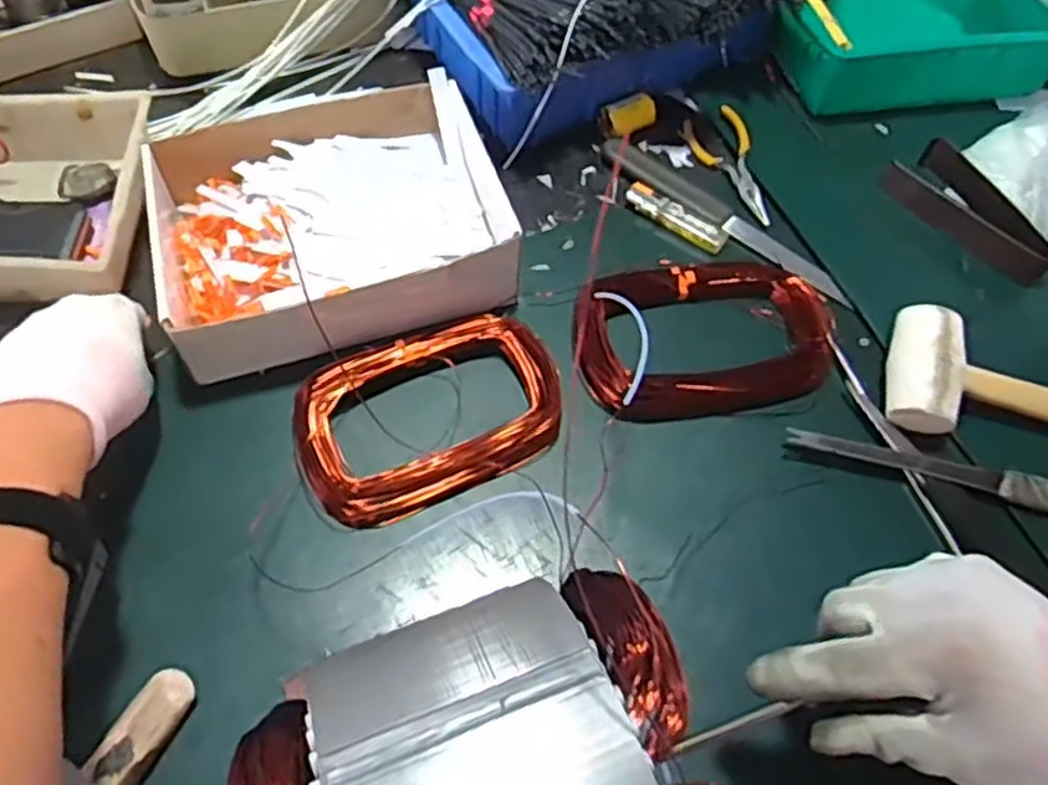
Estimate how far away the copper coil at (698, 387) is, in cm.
57.5
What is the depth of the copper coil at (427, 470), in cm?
53.6
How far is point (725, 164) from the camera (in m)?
0.671
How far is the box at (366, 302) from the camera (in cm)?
59.5
